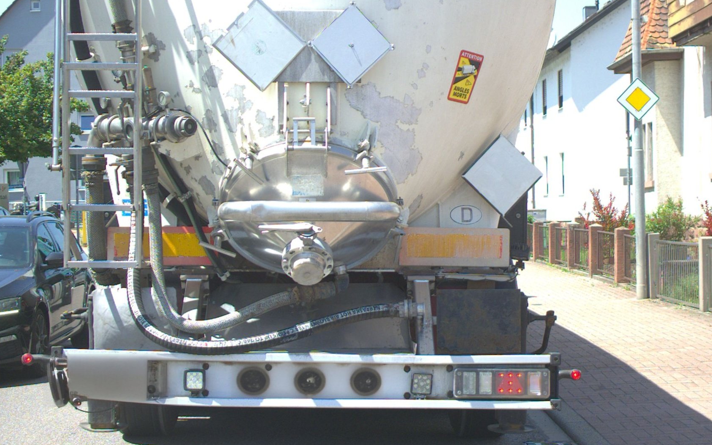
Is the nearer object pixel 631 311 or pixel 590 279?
pixel 631 311

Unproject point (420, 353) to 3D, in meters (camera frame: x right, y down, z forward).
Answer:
(0.31, 0.62, 6.89)

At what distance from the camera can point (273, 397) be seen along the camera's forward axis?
6.64 meters

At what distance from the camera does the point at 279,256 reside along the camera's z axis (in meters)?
6.92

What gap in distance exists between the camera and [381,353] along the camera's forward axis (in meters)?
7.00

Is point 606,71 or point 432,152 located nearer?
point 432,152

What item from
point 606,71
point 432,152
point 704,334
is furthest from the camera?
point 606,71

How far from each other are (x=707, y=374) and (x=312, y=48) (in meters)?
6.39

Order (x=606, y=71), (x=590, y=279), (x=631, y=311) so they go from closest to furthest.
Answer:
(x=631, y=311) < (x=590, y=279) < (x=606, y=71)

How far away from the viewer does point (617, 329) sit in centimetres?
1533

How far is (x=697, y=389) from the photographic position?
11051 mm

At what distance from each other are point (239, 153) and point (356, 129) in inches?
22.5

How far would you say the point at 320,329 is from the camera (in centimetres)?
704

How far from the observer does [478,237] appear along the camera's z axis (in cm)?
724

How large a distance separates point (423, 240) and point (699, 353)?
21.4 ft

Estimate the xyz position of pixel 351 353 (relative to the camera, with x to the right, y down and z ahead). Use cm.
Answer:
(-2, 62, 688)

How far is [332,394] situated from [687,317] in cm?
1067

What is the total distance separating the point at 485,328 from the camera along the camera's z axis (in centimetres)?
680

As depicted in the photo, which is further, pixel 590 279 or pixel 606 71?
pixel 606 71

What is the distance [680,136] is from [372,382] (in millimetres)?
24485

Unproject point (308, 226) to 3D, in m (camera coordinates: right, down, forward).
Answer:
(-0.21, 0.02, 6.27)

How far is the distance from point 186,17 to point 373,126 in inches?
39.2

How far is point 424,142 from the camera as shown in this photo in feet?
22.0
